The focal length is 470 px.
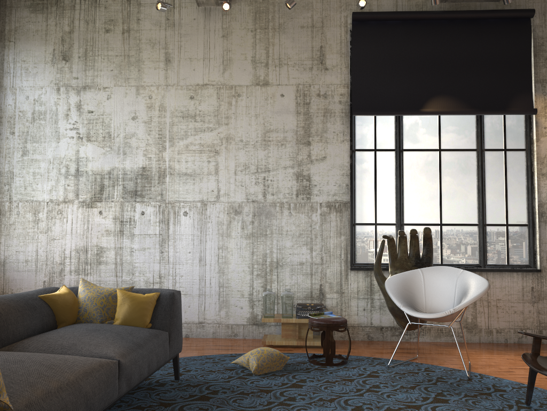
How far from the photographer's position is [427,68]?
6546 mm

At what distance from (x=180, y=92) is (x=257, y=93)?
109 cm

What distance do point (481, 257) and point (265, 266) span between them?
9.64ft

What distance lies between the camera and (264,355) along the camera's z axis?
4.60 metres

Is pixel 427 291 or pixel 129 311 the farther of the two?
pixel 427 291

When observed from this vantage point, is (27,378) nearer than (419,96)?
Yes

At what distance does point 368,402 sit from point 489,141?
4.42 metres

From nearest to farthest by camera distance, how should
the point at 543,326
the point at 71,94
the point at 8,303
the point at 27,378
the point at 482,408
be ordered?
1. the point at 27,378
2. the point at 8,303
3. the point at 482,408
4. the point at 543,326
5. the point at 71,94

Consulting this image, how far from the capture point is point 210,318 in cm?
647

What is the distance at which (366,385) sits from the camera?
13.8 ft

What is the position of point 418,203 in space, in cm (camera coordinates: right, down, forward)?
(201, -24, 655)

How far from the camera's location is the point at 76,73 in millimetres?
6794

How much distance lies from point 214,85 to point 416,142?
9.68 feet

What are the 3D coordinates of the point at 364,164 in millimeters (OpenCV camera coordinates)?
(1266, -785, 6619)

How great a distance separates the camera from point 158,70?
6.74 meters

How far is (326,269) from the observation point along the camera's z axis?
21.1ft

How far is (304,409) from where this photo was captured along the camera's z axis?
3519 mm

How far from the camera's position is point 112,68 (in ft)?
22.2

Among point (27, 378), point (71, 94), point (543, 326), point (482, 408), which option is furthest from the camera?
point (71, 94)

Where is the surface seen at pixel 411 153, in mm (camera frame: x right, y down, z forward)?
(1925, -939, 6599)

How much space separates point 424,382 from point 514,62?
15.3 feet

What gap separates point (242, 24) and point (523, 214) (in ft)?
15.5

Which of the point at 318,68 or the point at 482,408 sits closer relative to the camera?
the point at 482,408
